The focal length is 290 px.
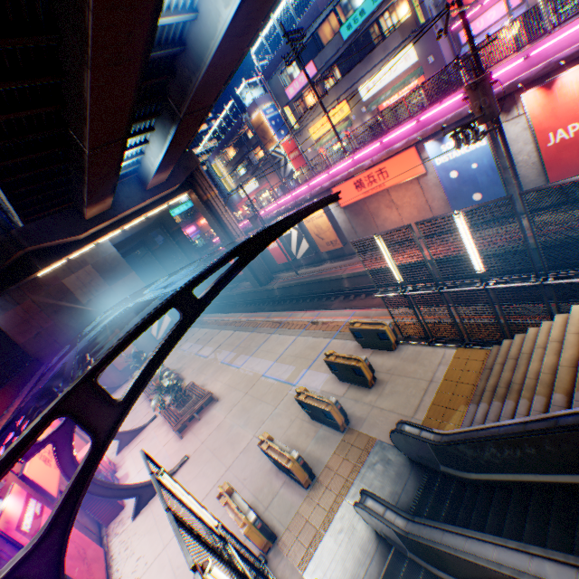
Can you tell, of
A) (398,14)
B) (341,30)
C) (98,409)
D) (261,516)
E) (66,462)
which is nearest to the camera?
(98,409)

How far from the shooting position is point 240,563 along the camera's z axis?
5531 millimetres

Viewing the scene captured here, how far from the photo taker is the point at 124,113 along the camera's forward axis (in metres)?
12.3

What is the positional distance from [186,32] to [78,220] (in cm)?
1646

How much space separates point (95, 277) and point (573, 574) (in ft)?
122

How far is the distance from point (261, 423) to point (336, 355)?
15.5 ft

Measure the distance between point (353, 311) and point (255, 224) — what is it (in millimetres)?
13767

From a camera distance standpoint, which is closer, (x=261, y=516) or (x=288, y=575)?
(x=288, y=575)

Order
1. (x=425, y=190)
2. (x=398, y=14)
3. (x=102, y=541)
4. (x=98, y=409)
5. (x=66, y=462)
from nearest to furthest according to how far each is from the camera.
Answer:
(x=98, y=409) < (x=66, y=462) < (x=102, y=541) < (x=425, y=190) < (x=398, y=14)

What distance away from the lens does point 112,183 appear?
18906 millimetres

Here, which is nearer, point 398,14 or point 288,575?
point 288,575

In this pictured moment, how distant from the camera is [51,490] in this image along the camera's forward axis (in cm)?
1101

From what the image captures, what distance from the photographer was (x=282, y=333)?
63.8ft

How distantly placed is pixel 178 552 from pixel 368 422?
7.64 m

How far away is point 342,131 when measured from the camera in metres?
29.2

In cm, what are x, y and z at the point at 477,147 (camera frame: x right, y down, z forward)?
(901, -679, 1389)

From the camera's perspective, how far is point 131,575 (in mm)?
9859

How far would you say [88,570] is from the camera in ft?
31.0

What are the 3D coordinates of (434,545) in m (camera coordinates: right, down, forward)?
(2.36, 4.17, 4.70)

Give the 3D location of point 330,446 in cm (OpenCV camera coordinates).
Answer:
(139, 530, 977)

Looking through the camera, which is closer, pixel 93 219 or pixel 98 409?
pixel 98 409

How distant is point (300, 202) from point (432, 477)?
20919mm

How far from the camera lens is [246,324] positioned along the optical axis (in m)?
25.1
